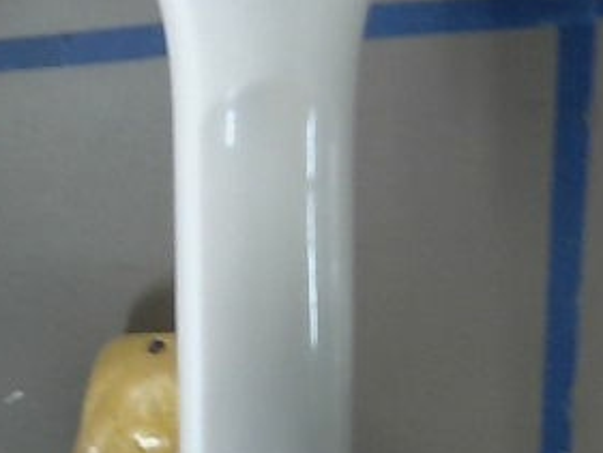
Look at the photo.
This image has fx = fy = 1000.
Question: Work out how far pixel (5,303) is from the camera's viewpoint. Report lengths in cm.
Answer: 31.7

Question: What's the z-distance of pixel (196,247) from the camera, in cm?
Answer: 13.1

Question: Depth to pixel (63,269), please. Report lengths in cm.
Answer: 31.0

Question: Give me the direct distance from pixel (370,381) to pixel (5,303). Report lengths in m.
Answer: 0.120

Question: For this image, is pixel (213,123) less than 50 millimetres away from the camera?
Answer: no

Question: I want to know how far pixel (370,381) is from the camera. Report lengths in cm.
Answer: 32.5

